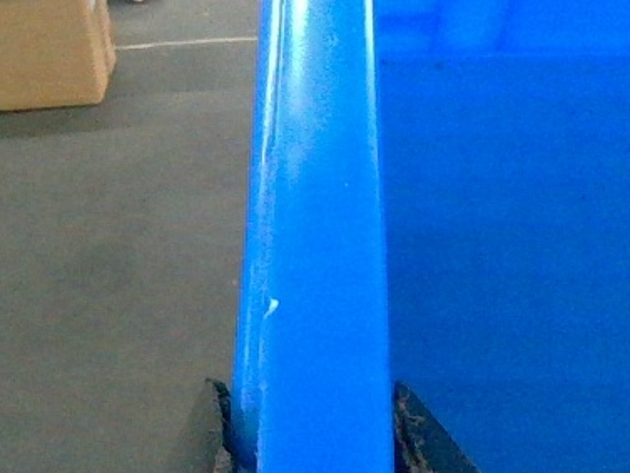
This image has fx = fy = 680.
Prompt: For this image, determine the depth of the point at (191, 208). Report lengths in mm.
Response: 745 mm

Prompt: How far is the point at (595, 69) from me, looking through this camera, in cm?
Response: 30.1 cm

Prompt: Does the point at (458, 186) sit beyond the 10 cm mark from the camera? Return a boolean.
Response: true

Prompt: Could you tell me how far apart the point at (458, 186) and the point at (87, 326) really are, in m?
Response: 0.388 m

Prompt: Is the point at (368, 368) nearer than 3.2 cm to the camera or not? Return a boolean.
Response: false

